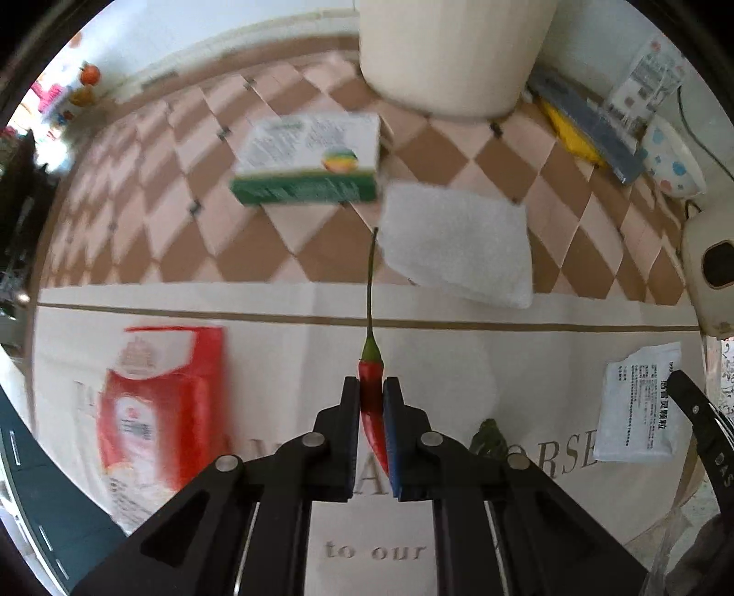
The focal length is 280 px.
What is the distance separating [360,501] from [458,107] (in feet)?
1.054

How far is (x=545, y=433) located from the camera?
157 mm

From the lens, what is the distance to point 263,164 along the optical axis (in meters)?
0.178

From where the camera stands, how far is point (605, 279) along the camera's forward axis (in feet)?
0.574

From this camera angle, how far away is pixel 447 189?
18.9cm

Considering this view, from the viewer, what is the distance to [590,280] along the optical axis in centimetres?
17.5

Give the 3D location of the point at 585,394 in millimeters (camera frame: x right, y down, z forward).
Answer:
(168, 66, 160)

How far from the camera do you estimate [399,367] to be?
168 mm

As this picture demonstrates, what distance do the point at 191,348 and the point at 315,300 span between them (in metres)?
0.099

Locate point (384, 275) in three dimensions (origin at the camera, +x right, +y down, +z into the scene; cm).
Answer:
(1.0, -2.1, 17.9)

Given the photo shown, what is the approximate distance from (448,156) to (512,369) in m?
0.168

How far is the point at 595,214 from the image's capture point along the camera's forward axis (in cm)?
18.5

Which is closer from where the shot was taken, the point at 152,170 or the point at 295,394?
the point at 295,394

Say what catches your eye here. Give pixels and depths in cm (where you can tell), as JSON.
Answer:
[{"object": "white bin", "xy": [448, 50]}, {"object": "red chili", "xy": [371, 381], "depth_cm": 11.3}]

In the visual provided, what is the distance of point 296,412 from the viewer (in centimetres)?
16.4

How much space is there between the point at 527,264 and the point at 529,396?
92mm

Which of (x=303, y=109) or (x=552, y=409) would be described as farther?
(x=303, y=109)
